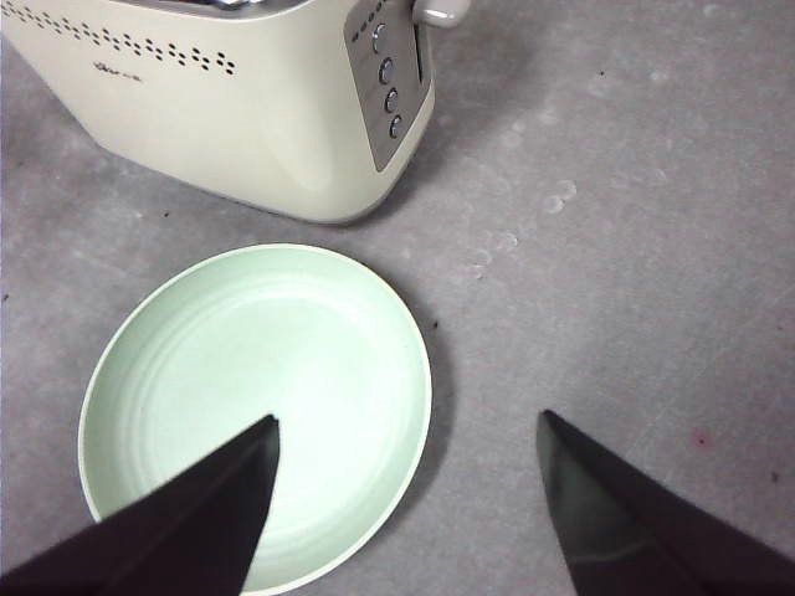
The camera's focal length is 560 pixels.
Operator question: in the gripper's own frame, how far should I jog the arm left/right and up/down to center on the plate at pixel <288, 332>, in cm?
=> Left 7.6 cm, then down 7.9 cm
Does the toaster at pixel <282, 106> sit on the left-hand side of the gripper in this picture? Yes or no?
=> Yes
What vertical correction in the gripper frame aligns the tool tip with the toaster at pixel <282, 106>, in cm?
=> Up 5.9 cm
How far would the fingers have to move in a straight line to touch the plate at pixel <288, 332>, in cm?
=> 24.8 cm
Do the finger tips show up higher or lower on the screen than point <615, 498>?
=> Higher
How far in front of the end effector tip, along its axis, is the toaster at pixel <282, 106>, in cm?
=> 19.1 cm
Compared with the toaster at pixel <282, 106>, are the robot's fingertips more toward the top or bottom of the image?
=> Bottom
